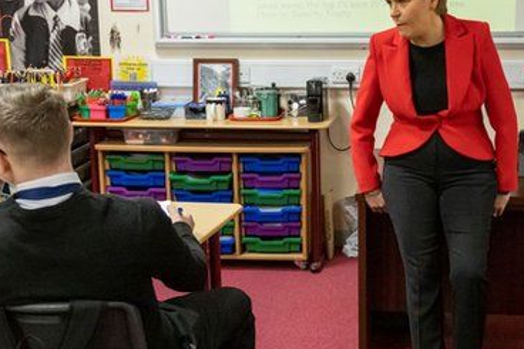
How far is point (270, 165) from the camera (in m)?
4.051
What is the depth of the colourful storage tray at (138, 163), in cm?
413.7
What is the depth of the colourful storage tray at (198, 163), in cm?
408.2
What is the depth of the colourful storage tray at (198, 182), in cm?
409.4
